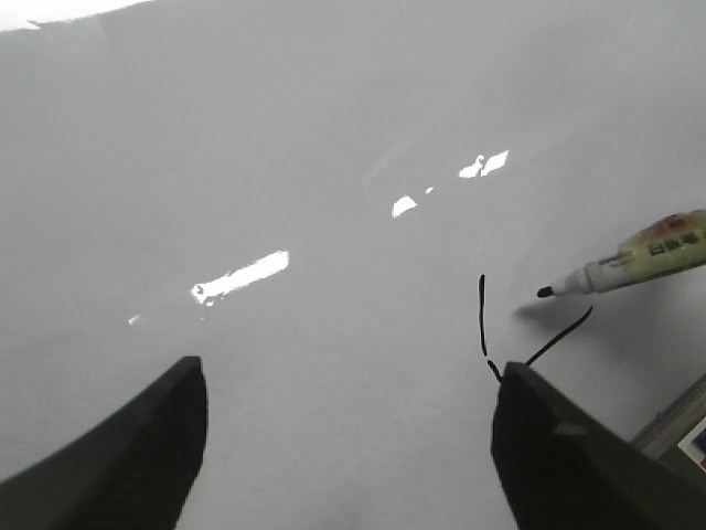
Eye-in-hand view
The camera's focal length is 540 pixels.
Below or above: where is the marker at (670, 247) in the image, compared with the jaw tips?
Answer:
above
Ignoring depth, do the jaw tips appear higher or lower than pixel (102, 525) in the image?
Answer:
higher
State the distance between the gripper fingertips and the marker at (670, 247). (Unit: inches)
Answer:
approx 7.3 in
